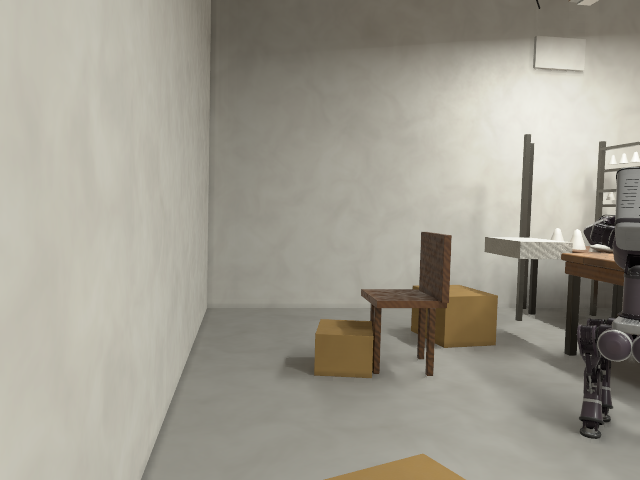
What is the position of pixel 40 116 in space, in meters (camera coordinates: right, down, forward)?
(-0.546, -0.241, 1.055)

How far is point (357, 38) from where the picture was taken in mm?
5857

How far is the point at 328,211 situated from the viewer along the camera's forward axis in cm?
593.3

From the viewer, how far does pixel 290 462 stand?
234.9cm

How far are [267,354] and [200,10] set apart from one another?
9.300 feet

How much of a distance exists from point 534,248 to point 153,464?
329.0 centimetres

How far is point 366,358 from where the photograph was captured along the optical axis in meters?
3.54

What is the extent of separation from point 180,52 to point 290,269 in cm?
311.8

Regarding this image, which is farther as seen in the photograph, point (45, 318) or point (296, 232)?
point (296, 232)

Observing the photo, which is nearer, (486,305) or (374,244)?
(486,305)

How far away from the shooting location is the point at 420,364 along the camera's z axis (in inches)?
153.21

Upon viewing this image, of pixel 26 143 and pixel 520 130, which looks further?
pixel 520 130

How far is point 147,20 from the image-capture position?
7.033 ft

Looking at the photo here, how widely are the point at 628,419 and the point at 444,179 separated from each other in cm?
356.6

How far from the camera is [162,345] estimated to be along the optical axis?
8.817 feet

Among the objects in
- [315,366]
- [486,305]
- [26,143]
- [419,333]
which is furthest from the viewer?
[486,305]

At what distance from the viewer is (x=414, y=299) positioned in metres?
3.63

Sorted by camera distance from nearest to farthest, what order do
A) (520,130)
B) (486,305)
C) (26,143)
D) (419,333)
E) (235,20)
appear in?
(26,143) → (419,333) → (486,305) → (235,20) → (520,130)

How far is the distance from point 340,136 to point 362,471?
4618 millimetres

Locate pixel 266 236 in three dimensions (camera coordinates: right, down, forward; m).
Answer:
(-0.580, -0.038, 5.859)

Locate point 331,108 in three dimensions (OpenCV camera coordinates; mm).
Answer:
(125, -1428, 5867)

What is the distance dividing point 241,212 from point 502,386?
333.4 centimetres

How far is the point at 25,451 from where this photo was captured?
101.0cm
